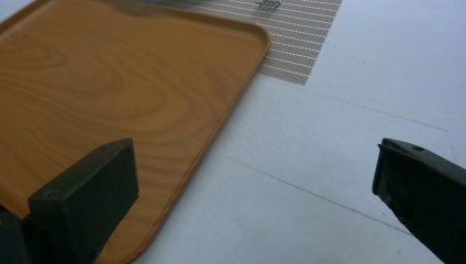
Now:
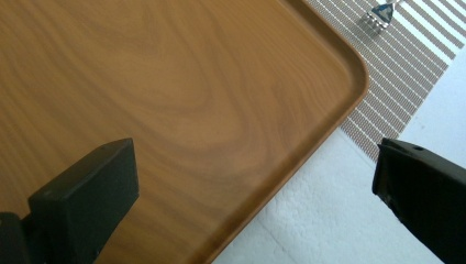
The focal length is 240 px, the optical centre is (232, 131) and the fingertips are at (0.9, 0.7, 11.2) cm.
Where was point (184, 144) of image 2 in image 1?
[153, 129]
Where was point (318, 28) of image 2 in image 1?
[225, 25]
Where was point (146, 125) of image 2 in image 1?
[127, 129]
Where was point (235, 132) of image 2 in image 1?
[186, 109]
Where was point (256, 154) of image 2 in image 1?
[204, 115]
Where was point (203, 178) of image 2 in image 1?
[172, 143]
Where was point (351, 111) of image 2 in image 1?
[263, 60]
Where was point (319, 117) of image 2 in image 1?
[244, 75]
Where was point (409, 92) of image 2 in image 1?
[314, 30]
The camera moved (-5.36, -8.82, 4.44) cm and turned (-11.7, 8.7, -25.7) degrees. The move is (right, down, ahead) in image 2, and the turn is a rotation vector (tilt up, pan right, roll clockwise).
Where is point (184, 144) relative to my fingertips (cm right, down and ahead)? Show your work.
Match in image 1: (153, 129)
Lens distortion: small
Without the rotation = (153, 129) rotated by (11.7, -8.7, 25.7) degrees = (129, 32)
Shift in y = 32 - 144 = -112 px
Pixels from centre = 32 - 131 = -99 px
Depth = (focal length * move down - pixels from centre * move ahead) / shift = (240 * (-8.82) - (-99) * 4.44) / (-112) = (-2116.8 - (-439.56)) / (-112) = -1677.24 / (-112) = 15.0 cm
Right of the camera = (x - centre x) * depth / focal length = (184 - 232) * 15.0 / 240 = -3.0 cm
Down from the camera = (y - centre y) * depth / focal length = (144 - 131) * 15.0 / 240 = 0.8 cm
Offset = (right, down, depth) - fingertips = (-3.0, 0.8, 15.0) - (0.9, 0.7, 11.2) = (-3.9, 0.1, 3.8) cm
Between the fingers? no
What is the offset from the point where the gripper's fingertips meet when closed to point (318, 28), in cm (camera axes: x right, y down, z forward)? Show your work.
Match in image 1: (225, 25)
Lens distortion: small
Without the rotation = (225, 25) rotated by (11.7, -8.7, 25.7) degrees = (251, -39)
Shift in x = 251 - 318 = -67 px
Pixels from centre = 251 - 232 = 19 px
Depth = (focal length * move right - pixels from centre * move ahead) / shift = (240 * (-5.36) - 19 * 4.44) / (-67) = (-1286.4 - 84.36) / (-67) = -1370.76 / (-67) = 20.5 cm
Right of the camera = (x - centre x) * depth / focal length = (318 - 232) * 20.5 / 240 = 7.3 cm
Down from the camera = (y - centre y) * depth / focal length = (28 - 131) * 20.5 / 240 = -8.8 cm
Offset = (right, down, depth) - fingertips = (7.3, -8.8, 20.5) - (0.9, 0.7, 11.2) = (6.4, -9.5, 9.3) cm
Between the fingers? no
